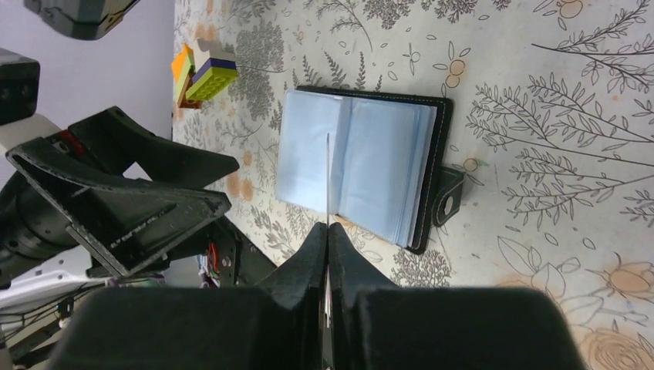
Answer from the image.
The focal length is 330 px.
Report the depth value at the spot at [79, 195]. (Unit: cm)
20.6 cm
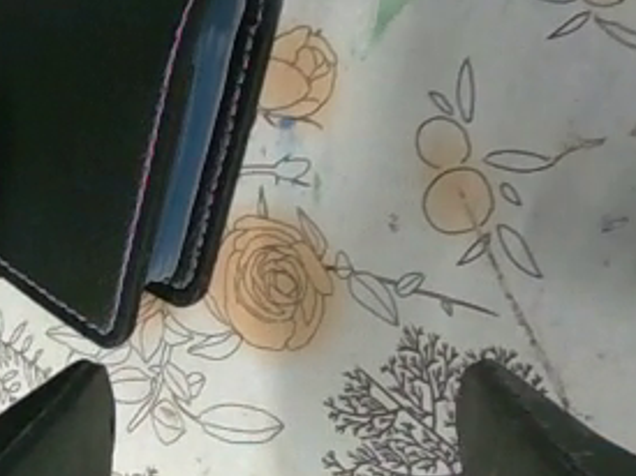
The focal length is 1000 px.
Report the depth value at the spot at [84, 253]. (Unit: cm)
18.7 cm
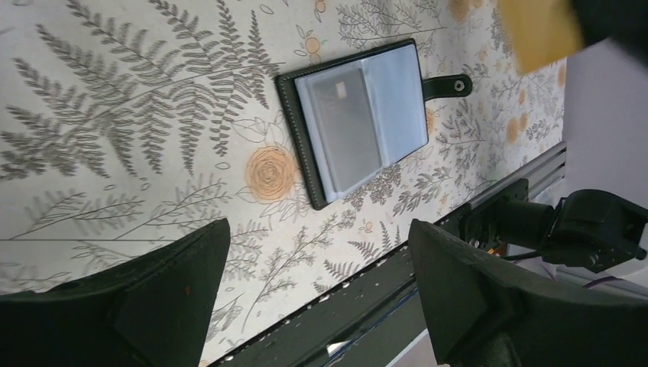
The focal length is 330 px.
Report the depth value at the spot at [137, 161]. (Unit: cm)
17.7 cm
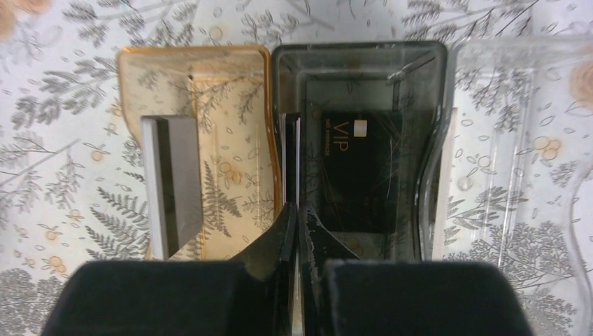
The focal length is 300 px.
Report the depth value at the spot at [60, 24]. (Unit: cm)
21.8 cm
